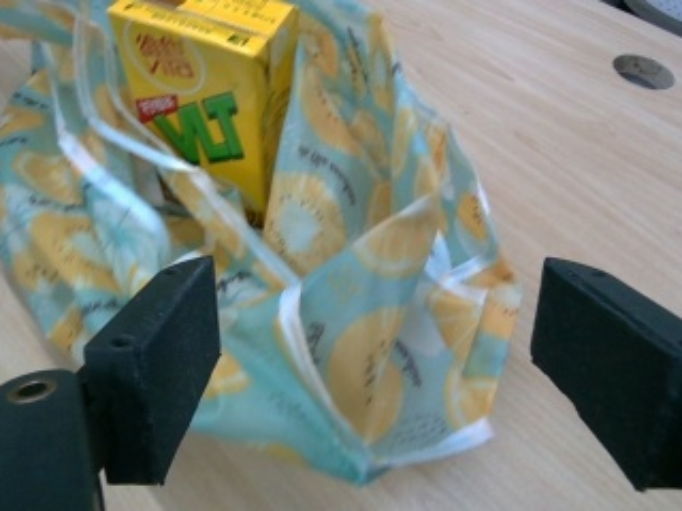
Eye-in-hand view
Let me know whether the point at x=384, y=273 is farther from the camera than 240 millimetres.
no
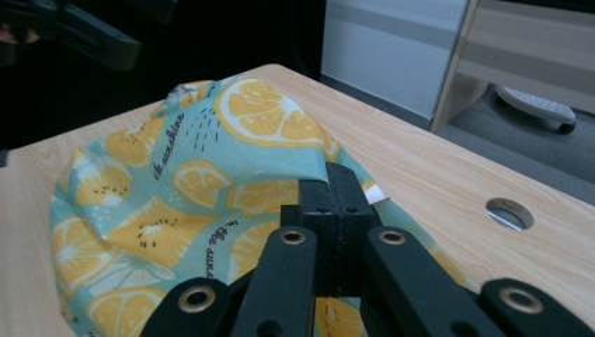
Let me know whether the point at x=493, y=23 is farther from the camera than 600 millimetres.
yes
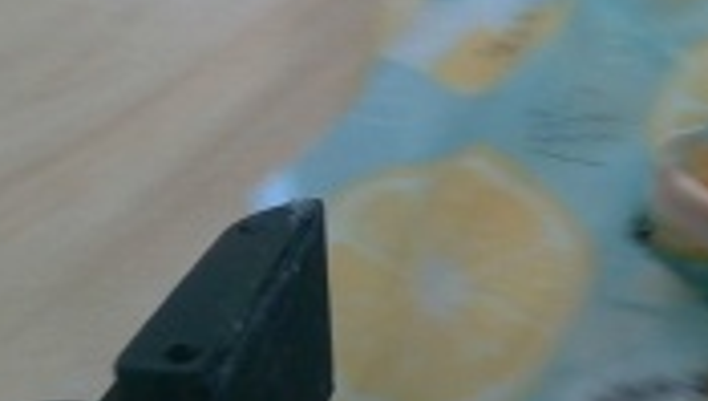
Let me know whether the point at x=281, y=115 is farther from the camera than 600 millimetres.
no
